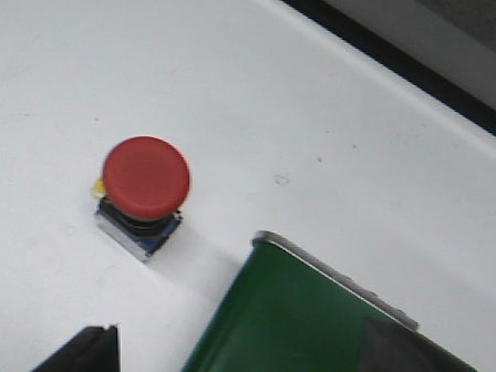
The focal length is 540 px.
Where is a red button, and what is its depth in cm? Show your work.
Location: (145, 172)
Edge pixels: (103, 178), (189, 178)
Span in the image = 189 - 103 = 86 px
Physical span ≈ 3.7 cm
Distance from the camera = focal length · physical span / span in the image = 540 · 3.7 / 86 = 23.2 cm
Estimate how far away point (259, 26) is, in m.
0.366
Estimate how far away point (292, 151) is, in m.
0.340
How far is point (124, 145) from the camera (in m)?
0.240
